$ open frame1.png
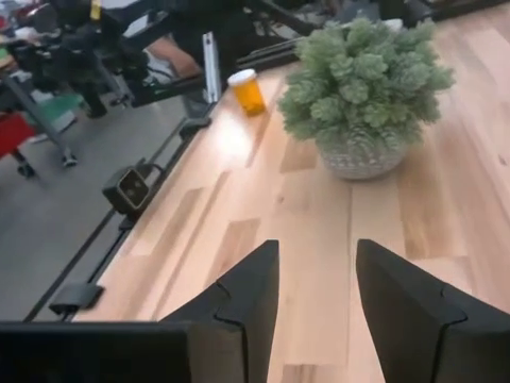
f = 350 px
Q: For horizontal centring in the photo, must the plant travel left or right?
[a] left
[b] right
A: a
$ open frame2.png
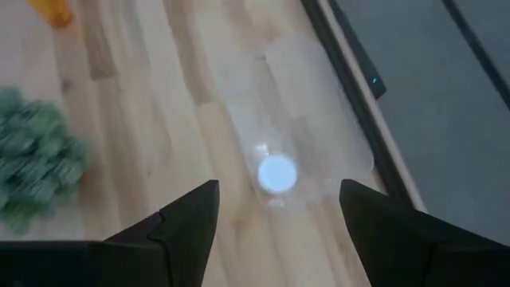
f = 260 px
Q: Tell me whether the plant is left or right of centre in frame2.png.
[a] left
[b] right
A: a
